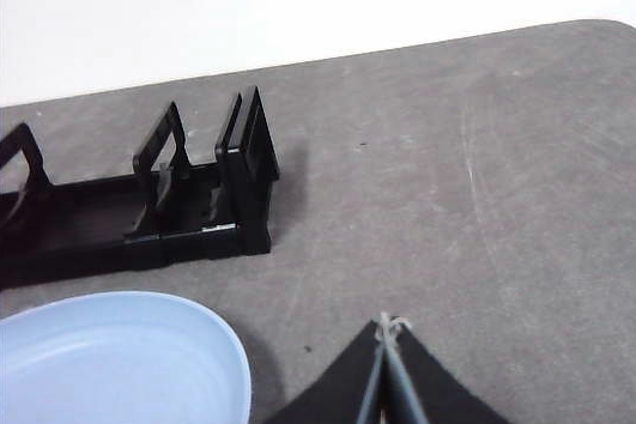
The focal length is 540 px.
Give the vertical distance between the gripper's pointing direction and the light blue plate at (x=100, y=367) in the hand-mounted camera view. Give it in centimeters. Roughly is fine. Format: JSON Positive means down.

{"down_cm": 10}

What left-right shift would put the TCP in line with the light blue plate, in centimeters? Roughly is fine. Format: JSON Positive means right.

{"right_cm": -16}

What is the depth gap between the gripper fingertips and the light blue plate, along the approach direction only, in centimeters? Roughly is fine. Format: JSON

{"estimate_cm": 14}

